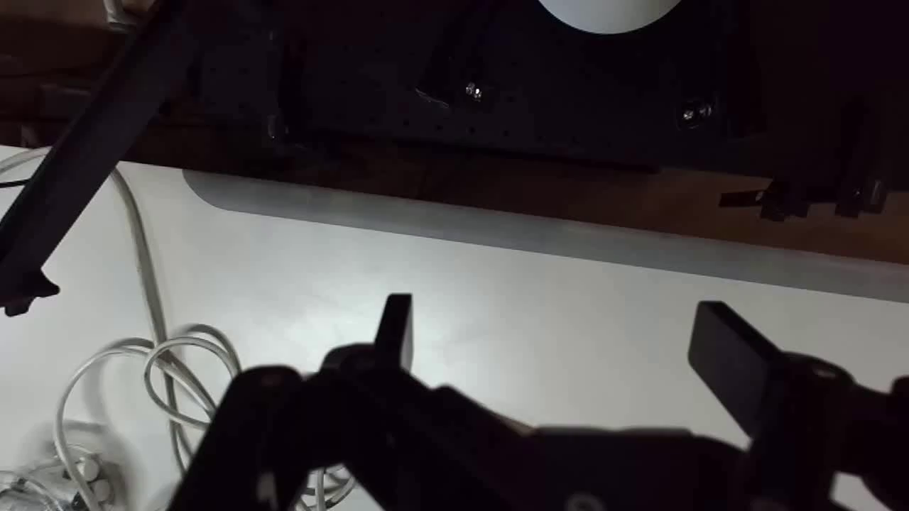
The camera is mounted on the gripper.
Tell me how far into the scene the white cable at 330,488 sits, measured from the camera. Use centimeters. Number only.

54.5

